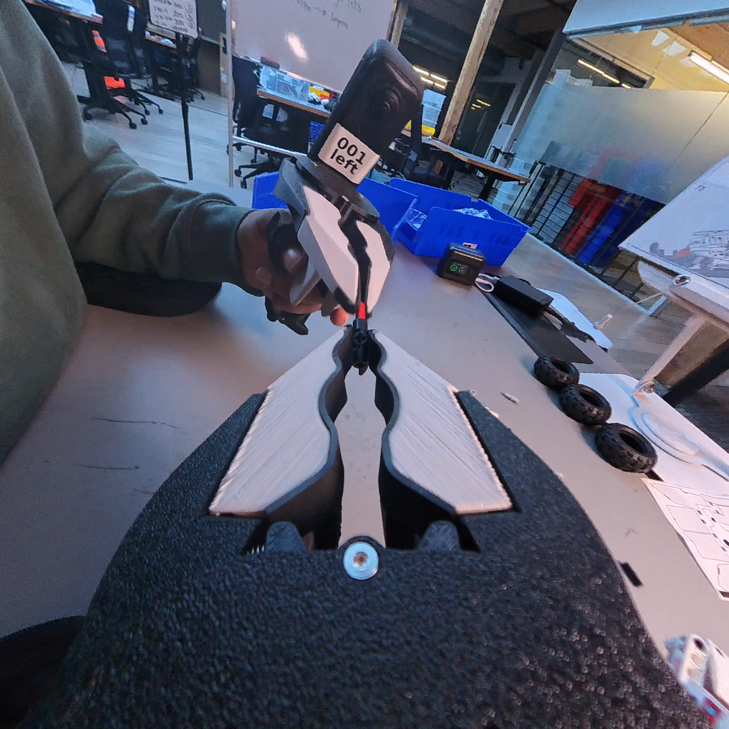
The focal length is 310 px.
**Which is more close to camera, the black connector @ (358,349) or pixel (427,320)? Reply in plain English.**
Of the black connector @ (358,349) and pixel (427,320), nearest the camera position is the black connector @ (358,349).

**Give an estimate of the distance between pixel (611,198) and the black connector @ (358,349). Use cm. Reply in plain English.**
Taking depth into account, pixel (611,198) and the black connector @ (358,349) are 548.6 centimeters apart.

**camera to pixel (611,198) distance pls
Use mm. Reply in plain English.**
Pixel (611,198) appears at a camera distance of 4003 millimeters.

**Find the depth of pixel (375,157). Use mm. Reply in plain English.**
The distance between the lens and pixel (375,157) is 235 millimeters.

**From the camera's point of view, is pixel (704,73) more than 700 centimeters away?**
No

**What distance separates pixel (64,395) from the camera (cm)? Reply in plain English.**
The camera is separated from pixel (64,395) by 22.9 centimeters.

